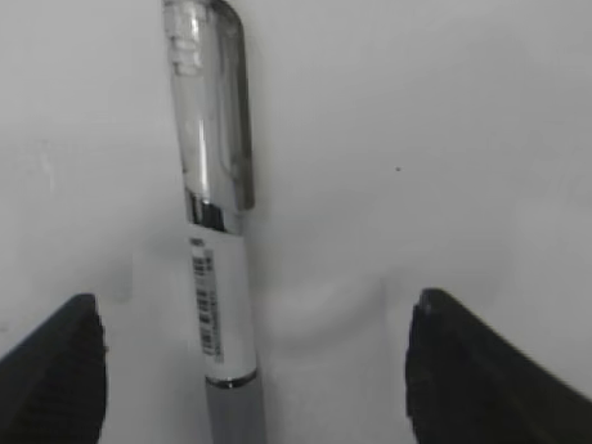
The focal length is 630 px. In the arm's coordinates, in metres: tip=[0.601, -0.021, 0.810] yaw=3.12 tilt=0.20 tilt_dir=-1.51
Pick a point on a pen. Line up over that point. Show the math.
Pen: pixel (202, 27)
Going straight down, the gripper lands at: (252, 284)
Error right in the image ≈ -0.010 m
Error up in the image ≈ 0.053 m
Image right, in the arm's axes = (cos(yaw), sin(yaw)) = (cos(3.12), sin(3.12)) = (-1.000, 0.022)
Image up, in the arm's axes = (-sin(yaw), cos(yaw)) = (-0.022, -1.000)
Move = error right * image right + error up * image up = -0.010 * (-1.000, 0.022) + 0.053 * (-0.022, -1.000) = (0.009, -0.053) m
Target = tip + move = (0.601, -0.021) + (0.009, -0.053) = (0.610, -0.074) m
Distance to move = sqrt(0.009^2 + (-0.053)^2) = 0.054 m
Lined up to begin with (within 0.02 m)? 0.054 >= 0.02, so no
